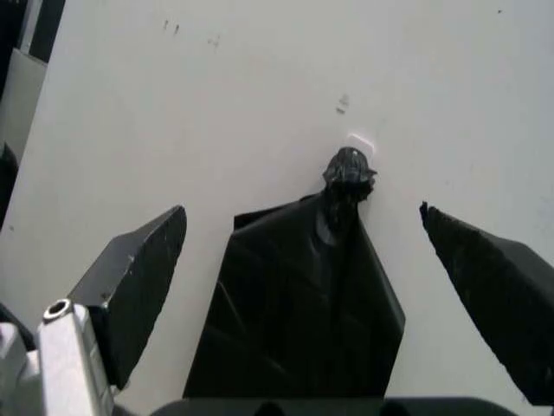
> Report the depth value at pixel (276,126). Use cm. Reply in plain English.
52.4 cm.
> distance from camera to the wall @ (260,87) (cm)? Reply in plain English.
About 53.7 cm.
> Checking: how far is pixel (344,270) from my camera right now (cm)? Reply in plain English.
Roughly 45.1 cm.
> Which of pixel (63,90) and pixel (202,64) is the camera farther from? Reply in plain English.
Pixel (63,90), I'd say.
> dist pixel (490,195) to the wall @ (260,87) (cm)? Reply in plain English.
That's roughly 40.6 cm.
